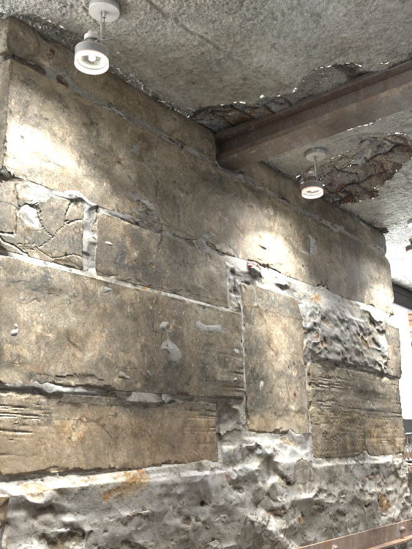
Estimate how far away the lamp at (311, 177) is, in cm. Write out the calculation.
Endpoints: (315, 147), (311, 199)
Physical size ≈ 18.1 cm
Apparent size = sqrt((315 - 311)^2 + (199 - 147)^2) = 52 px
Focal length ≈ 650 px
Depth = focal length * physical size / apparent size = 650 * 18.1 / 52 = 226.3 cm
